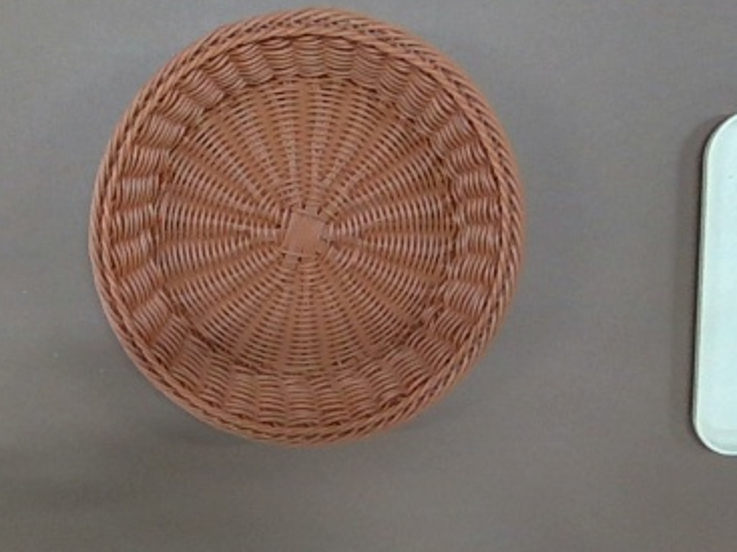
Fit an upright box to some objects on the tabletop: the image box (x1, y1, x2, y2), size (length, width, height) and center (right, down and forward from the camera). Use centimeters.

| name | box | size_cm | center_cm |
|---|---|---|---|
| round wicker basket | [90, 10, 522, 444] | [28.4, 28.2, 5.8] | [-4.4, -2.8, 55.4] |

